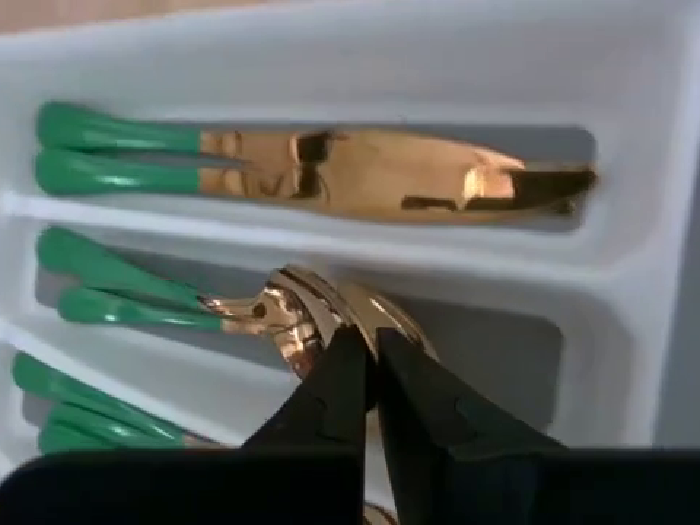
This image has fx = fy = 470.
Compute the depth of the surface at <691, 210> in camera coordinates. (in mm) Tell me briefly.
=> Along the camera's viewing axis, the surface at <691, 210> is 131 mm out.
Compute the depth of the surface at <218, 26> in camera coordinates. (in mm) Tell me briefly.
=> Along the camera's viewing axis, the surface at <218, 26> is 137 mm out.
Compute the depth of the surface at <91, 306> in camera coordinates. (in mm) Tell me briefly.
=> Along the camera's viewing axis, the surface at <91, 306> is 195 mm out.
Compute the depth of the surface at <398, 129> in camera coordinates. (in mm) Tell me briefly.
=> Along the camera's viewing axis, the surface at <398, 129> is 159 mm out.
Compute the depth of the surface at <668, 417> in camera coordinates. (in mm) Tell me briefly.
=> Along the camera's viewing axis, the surface at <668, 417> is 128 mm out.
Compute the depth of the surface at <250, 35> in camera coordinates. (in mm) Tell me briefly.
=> Along the camera's viewing axis, the surface at <250, 35> is 135 mm out.
